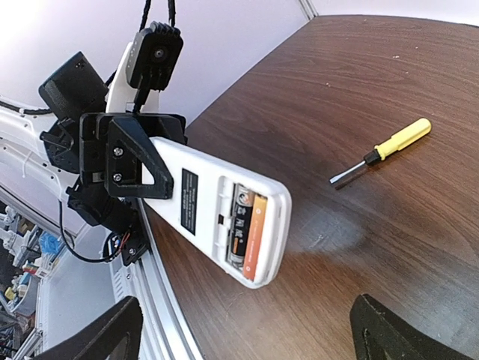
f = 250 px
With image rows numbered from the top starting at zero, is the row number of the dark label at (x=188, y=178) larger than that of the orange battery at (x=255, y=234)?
no
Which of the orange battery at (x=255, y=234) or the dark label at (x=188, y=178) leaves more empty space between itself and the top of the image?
the orange battery
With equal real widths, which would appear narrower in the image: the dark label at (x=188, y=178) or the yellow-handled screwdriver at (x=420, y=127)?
the yellow-handled screwdriver
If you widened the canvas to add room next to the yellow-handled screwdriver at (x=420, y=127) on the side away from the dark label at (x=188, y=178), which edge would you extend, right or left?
right
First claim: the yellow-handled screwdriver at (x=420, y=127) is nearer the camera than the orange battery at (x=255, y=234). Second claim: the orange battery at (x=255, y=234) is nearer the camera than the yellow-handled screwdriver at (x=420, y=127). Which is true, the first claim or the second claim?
the second claim
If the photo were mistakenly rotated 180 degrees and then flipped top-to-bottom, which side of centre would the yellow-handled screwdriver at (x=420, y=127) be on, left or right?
left
